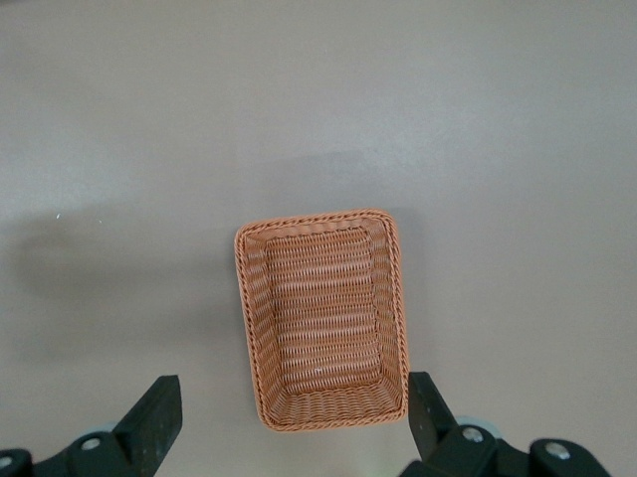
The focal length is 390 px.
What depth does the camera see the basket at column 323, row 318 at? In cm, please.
Looking through the camera, the basket at column 323, row 318 is about 64.7 cm away.

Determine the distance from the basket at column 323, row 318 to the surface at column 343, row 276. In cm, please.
distance from the basket at column 323, row 318 to the surface at column 343, row 276 is roughly 7.9 cm

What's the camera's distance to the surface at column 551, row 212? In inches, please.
Seen from the camera, the surface at column 551, row 212 lies at a depth of 24.2 in.

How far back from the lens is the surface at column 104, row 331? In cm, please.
Seen from the camera, the surface at column 104, row 331 lies at a depth of 66.5 cm.

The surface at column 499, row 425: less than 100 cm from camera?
Yes.

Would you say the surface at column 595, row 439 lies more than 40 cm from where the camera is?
Yes.

